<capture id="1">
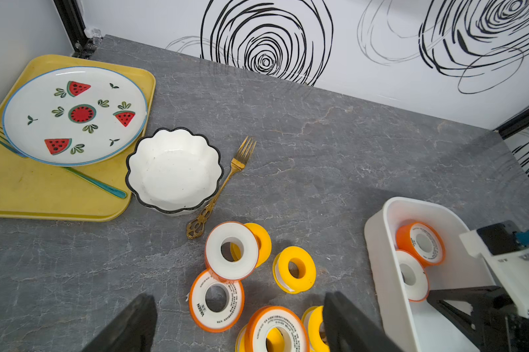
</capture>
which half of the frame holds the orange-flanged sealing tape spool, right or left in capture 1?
right

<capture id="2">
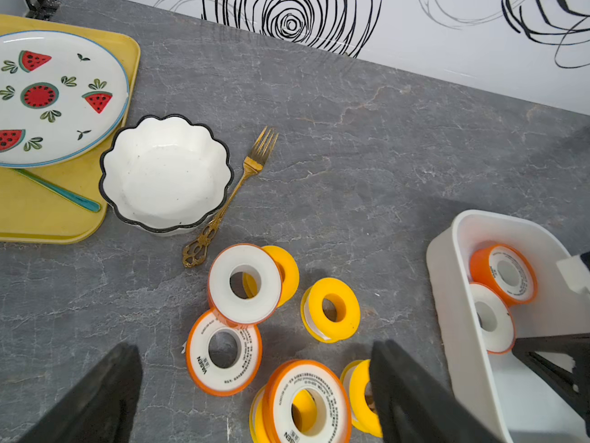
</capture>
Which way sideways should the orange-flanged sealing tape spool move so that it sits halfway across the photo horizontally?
left

